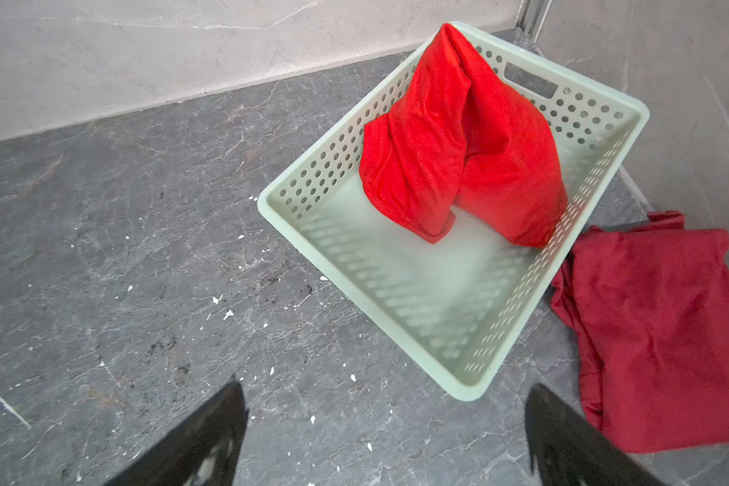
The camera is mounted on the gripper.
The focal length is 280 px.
Relative to the gripper, where exactly is the cloth at 461,146: left/right, above/below, ahead/behind? 8 centimeters to the right; 3 centimeters up; 23 centimeters forward
What's the distance between the gripper's fingertips and the basket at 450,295? about 23 centimeters
